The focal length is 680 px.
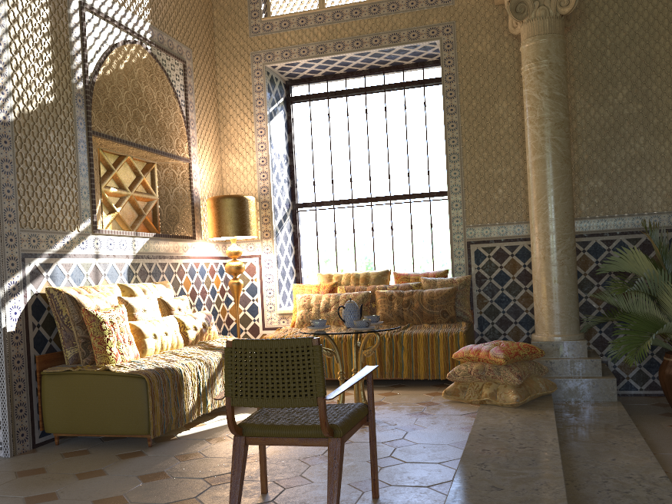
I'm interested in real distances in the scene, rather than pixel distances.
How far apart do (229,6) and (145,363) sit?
6732 millimetres

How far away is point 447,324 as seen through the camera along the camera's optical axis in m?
9.35

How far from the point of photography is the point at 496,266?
10.0m

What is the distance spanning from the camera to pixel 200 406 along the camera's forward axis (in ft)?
23.7

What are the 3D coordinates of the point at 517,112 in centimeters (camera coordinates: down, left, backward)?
(-202, -263, -996)

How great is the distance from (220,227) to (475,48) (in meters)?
4.59

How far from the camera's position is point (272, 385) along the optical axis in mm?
4087

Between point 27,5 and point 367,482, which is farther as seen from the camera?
point 27,5

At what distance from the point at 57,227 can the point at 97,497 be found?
3.29 m

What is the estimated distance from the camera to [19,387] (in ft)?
21.5

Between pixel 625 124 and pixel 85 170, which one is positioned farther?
pixel 625 124

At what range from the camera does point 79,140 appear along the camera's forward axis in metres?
7.72

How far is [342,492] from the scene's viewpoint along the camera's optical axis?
4.84m

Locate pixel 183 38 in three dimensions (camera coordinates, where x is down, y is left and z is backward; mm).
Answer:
(-3173, 2279, -10275)

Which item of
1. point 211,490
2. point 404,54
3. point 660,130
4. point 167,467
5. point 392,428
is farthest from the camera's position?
point 404,54

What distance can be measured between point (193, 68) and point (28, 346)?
17.8ft

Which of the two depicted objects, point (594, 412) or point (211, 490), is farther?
point (594, 412)

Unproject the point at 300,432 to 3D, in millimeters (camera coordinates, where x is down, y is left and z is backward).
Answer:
(1131, 221, -4208)

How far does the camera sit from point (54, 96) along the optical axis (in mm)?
7381

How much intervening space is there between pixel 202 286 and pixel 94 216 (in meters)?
2.76

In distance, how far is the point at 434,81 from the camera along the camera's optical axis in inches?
443

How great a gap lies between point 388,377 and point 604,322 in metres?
3.22

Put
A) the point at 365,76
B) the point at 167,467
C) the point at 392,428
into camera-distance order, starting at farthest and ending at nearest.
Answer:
the point at 365,76 → the point at 392,428 → the point at 167,467
